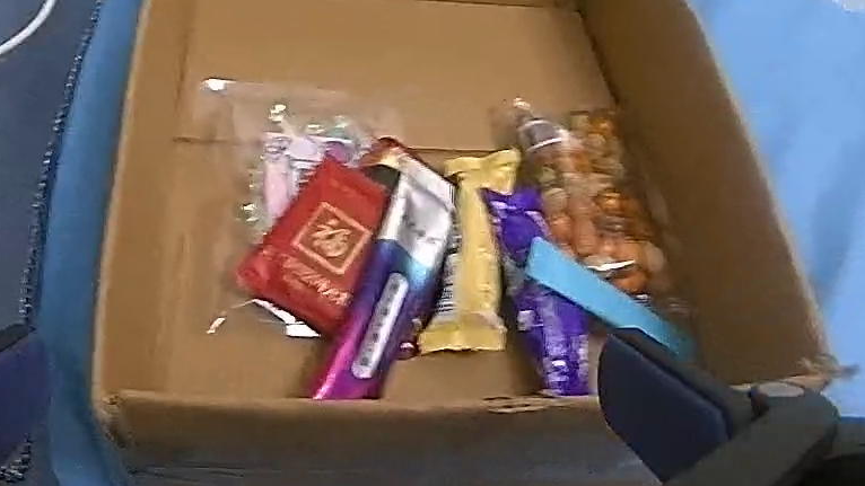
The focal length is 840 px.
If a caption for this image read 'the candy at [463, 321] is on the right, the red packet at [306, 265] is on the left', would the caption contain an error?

no

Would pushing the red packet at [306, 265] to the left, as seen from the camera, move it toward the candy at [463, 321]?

no

